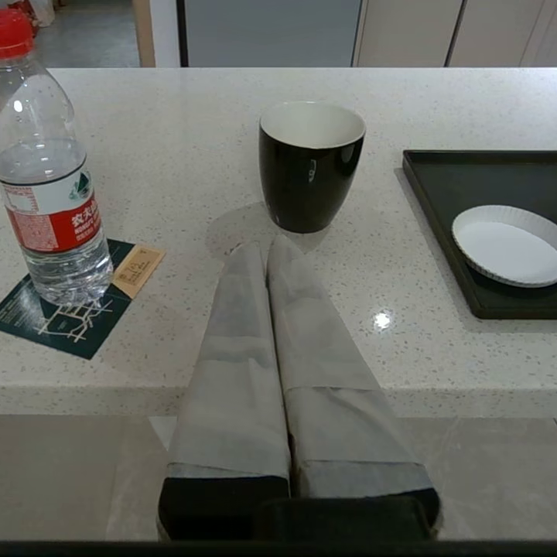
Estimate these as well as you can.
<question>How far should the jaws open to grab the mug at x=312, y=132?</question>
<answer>8.0 cm</answer>
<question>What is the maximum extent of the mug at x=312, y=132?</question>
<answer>11.9 cm.</answer>
